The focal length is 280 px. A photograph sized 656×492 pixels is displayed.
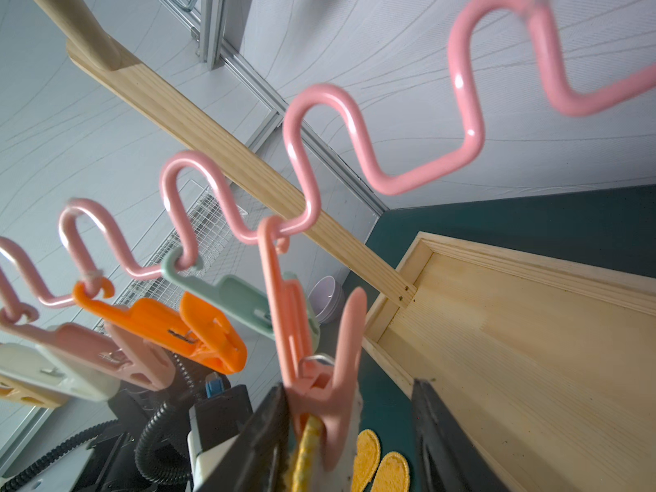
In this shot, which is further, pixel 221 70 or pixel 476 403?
pixel 221 70

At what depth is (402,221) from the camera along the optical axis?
71.4cm

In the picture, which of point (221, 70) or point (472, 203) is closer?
point (472, 203)

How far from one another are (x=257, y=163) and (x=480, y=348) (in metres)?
0.401

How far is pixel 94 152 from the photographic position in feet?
1.887

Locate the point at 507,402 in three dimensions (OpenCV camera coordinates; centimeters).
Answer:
(21.5, 17.3, 31.8)

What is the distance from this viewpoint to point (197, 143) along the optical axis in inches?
14.75

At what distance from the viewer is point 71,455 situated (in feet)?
0.850

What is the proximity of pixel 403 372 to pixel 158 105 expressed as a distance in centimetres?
48.9

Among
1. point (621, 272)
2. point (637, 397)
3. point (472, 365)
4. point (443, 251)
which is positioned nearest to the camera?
point (637, 397)

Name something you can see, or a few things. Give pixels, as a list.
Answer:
- pink clip [288, 307]
- hanger [395, 187]

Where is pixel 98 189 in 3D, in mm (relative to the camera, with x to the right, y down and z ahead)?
(-454, -106, 580)

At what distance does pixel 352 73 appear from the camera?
47.8cm

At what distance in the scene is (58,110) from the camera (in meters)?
0.551

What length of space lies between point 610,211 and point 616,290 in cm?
13.5

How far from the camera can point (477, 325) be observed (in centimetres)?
39.7

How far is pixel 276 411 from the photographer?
0.269 ft

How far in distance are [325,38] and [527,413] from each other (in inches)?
22.29
